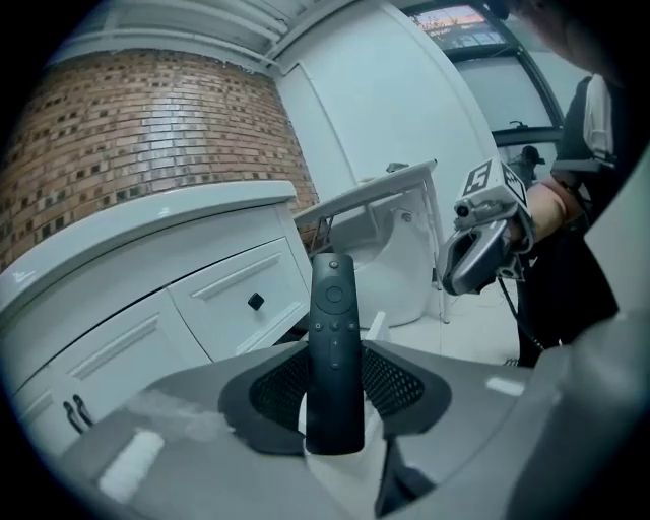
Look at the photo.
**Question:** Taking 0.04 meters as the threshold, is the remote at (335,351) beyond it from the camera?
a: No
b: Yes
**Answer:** b: Yes

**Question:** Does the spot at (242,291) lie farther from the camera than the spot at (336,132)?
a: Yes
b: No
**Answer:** b: No

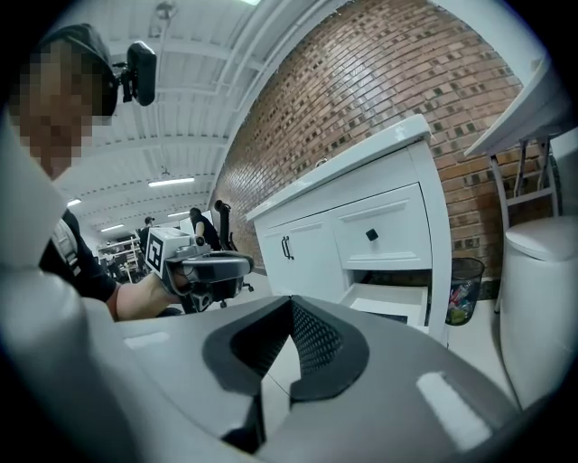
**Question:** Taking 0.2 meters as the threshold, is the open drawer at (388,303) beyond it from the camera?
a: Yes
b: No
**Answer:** a: Yes

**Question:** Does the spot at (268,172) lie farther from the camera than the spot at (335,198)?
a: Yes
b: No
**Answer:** a: Yes

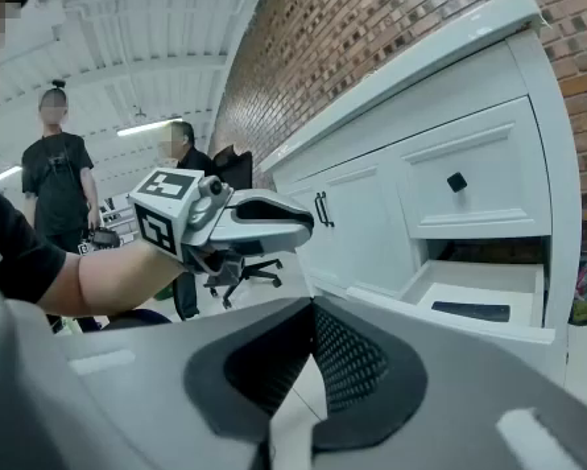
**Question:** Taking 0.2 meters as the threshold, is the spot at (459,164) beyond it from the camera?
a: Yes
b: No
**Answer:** a: Yes

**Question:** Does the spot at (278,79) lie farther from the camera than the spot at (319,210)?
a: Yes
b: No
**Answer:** a: Yes

